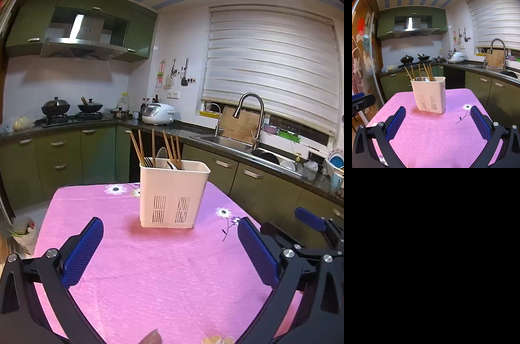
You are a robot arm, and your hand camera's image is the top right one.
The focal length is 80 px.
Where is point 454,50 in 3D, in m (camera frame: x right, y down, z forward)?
(0.439, -0.794, 1.763)

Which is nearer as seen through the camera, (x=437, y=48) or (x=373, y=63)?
(x=373, y=63)

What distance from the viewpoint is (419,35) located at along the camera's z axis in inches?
73.62

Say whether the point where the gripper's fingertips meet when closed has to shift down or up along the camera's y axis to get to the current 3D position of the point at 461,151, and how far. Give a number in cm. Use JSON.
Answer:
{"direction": "down", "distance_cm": 16.3}

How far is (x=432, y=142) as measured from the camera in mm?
209

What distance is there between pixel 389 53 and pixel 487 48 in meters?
2.227

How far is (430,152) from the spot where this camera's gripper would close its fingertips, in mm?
176

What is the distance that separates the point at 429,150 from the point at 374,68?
1641mm

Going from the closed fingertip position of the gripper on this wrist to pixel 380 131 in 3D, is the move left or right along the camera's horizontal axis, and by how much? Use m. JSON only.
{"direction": "left", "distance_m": 0.057}

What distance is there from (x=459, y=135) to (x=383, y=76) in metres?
1.624

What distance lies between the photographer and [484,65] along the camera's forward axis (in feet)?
3.578

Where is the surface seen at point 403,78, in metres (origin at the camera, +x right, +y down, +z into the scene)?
(-0.670, -0.125, 1.534)

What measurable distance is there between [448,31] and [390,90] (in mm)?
2007

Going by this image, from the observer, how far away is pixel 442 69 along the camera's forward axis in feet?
5.156

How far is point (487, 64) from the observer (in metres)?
1.078

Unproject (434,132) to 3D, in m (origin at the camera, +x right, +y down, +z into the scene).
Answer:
(-0.007, 0.178, 0.251)

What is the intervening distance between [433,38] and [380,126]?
96.48 inches

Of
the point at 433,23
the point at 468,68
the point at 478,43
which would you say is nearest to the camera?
the point at 468,68

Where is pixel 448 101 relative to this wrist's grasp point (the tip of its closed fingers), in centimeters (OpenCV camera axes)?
(6.9, 6.1, 31.3)

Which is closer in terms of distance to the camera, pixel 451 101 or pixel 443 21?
pixel 451 101

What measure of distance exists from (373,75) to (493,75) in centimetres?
170.1

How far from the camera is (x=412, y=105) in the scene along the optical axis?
42.9 centimetres

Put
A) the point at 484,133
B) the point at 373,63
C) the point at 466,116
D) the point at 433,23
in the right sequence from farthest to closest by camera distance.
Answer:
the point at 433,23 > the point at 373,63 > the point at 466,116 > the point at 484,133

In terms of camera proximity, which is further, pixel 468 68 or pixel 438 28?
pixel 438 28

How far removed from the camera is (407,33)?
1.463 m

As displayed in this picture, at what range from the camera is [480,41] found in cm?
118.9

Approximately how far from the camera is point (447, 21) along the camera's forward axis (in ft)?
5.378
